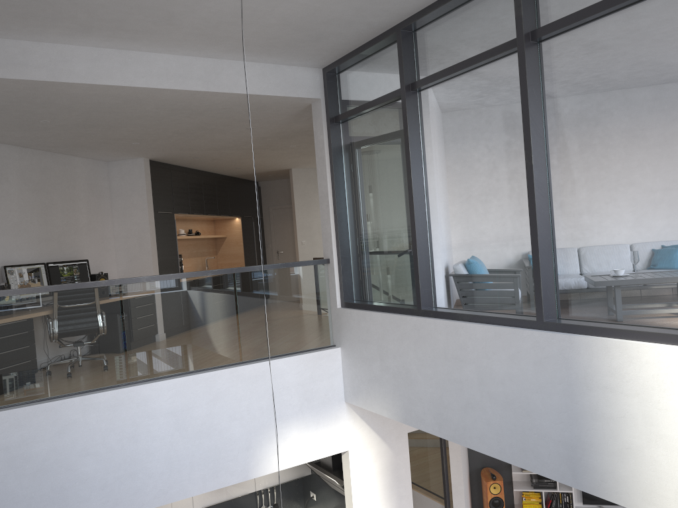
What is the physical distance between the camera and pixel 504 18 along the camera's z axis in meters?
4.00

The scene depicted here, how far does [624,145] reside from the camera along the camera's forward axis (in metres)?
3.33

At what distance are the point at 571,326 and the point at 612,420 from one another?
0.57 m

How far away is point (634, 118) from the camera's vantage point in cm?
326

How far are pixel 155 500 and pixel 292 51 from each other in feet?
13.4

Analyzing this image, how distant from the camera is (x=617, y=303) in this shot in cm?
344

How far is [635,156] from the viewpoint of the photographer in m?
3.27

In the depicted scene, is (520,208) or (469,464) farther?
(469,464)

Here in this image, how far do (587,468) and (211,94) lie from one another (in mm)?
4256

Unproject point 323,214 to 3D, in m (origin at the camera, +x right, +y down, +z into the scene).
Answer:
(-0.16, -0.40, 5.99)

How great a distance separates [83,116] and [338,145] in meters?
2.54

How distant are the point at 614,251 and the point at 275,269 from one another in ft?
10.4

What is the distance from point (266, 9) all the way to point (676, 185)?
296cm

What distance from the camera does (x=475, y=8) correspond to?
4211 millimetres

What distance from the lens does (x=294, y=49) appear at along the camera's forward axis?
521 cm

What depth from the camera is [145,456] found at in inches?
194

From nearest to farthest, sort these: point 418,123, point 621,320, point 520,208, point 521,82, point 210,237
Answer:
1. point 621,320
2. point 521,82
3. point 520,208
4. point 418,123
5. point 210,237

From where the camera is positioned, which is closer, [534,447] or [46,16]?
[534,447]

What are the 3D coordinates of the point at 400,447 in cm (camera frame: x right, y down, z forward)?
(65, 207, 627)

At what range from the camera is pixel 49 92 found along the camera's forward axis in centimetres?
492

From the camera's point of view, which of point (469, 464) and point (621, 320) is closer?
point (621, 320)

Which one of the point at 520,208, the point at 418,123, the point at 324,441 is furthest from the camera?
the point at 324,441

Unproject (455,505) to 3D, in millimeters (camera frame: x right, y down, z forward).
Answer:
(1503, 3239, 7550)
